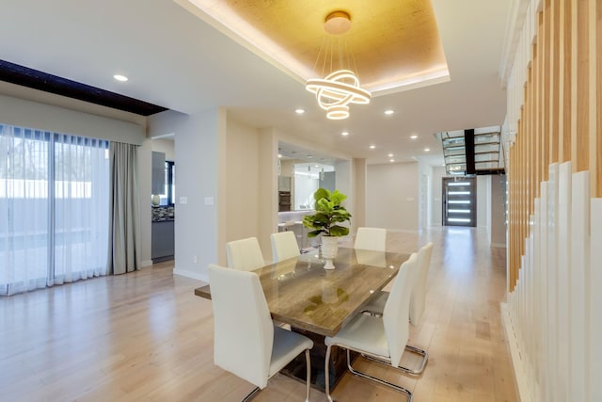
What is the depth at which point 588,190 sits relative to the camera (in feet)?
2.68

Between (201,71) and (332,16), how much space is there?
56.9 inches

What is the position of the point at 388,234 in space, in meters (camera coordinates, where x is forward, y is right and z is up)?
(9.12, 2.94, -1.13)

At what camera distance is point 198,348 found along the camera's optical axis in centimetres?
234

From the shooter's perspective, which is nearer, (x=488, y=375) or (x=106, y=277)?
(x=488, y=375)

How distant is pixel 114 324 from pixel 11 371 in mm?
801

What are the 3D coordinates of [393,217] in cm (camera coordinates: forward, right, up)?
(1027, 348, -60)

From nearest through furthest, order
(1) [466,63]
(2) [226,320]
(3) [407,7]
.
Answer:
(2) [226,320] → (3) [407,7] → (1) [466,63]

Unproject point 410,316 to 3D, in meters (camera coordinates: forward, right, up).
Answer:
(2.04, 0.82, -0.87)

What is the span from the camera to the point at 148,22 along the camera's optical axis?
2.05m

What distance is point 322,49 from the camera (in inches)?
110

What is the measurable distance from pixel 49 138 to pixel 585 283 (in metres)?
5.58

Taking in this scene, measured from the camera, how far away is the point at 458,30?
215 centimetres

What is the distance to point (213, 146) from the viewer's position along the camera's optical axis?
159 inches

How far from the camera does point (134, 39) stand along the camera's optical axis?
2.27m

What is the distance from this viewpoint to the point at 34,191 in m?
3.80

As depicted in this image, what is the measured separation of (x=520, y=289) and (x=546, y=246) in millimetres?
1110

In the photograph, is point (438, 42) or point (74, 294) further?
point (74, 294)

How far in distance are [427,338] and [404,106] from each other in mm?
2976

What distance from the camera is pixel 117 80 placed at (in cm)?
304

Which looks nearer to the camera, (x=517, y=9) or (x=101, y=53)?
(x=517, y=9)

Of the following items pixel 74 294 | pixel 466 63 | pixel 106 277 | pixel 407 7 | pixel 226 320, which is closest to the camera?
pixel 226 320

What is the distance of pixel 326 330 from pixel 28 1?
281cm
